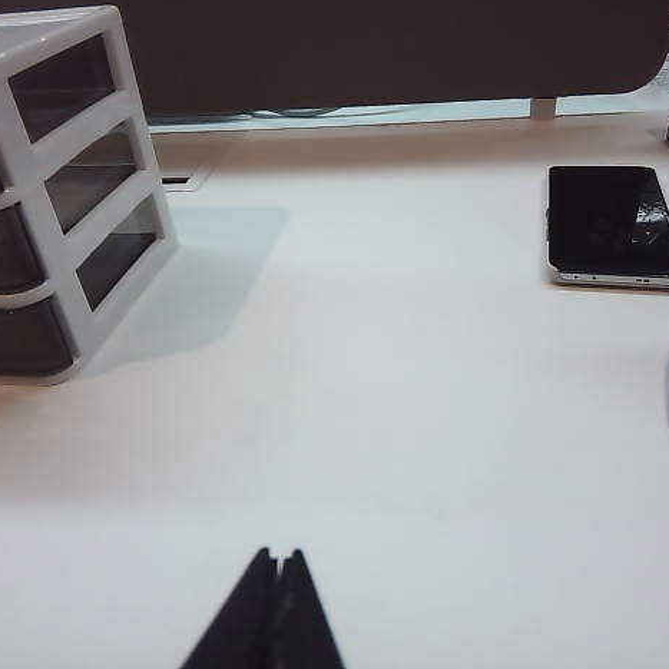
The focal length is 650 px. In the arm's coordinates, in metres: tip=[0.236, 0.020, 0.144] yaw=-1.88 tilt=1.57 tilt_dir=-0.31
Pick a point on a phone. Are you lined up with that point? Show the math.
Phone: at (615, 225)
Going straight down, the gripper lands: below the image
Offset right in the image ≈ 0.176 m
Offset up in the image ≈ 0.344 m
Image right, in the arm's axes = (cos(yaw), sin(yaw)) = (cos(-1.88), sin(-1.88)) = (-0.304, -0.953)
Image up, in the arm's axes = (-sin(yaw), cos(yaw)) = (0.953, -0.304)
Move = offset right · image right + offset up · image up = 0.176 · (-0.304, -0.953) + 0.344 · (0.953, -0.304) = (0.274, -0.272) m
New position = tip + move = (0.236, 0.020) + (0.274, -0.272) = (0.510, -0.252) m
Length of the move = √(0.274² + (-0.272)²) = 0.386 m
Lined up (within 0.02 m)? 0.386 ≥ 0.02, so no
